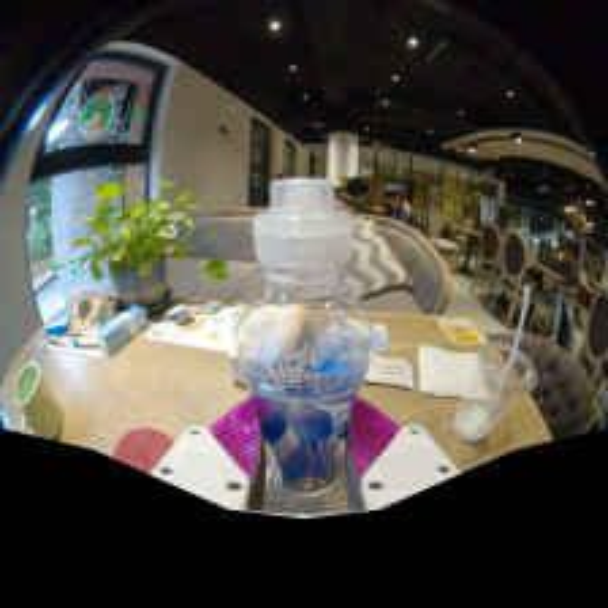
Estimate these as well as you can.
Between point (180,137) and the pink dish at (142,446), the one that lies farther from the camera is point (180,137).
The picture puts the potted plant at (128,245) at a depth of 0.34 m.
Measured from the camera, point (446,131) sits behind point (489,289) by 0.97 m.
